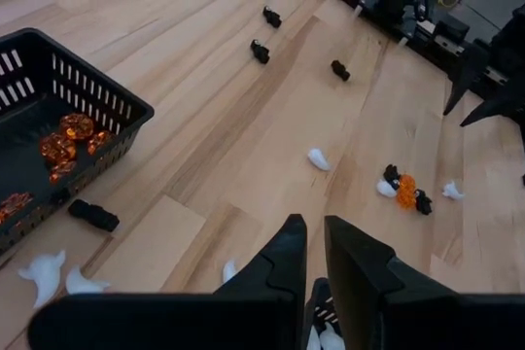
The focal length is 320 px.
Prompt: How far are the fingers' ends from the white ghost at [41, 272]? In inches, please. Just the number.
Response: 7.8

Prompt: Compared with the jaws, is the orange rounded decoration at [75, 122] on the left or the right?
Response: left

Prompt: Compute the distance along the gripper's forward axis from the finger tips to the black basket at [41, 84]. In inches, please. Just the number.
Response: 6.7

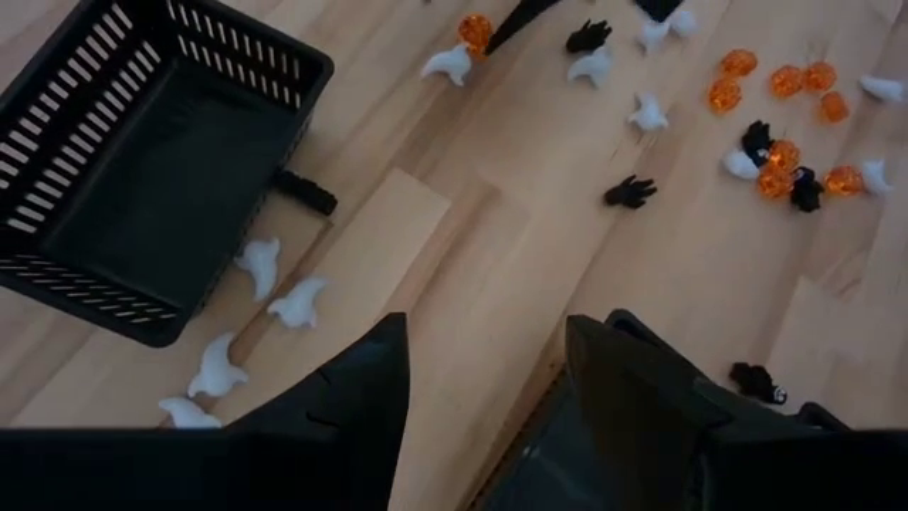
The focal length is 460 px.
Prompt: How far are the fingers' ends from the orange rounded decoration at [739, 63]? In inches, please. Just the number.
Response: 14.0

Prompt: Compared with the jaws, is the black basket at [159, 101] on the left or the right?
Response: left

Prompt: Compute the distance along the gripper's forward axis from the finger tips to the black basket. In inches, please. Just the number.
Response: 7.0

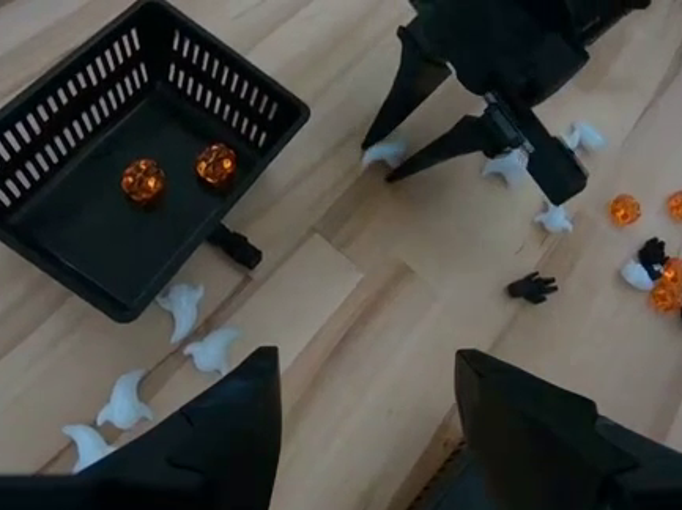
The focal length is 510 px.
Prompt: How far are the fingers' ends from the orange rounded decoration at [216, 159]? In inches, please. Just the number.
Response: 9.2

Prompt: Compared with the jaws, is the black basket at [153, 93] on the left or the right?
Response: left

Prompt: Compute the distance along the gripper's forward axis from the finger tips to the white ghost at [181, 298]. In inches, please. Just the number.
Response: 6.6

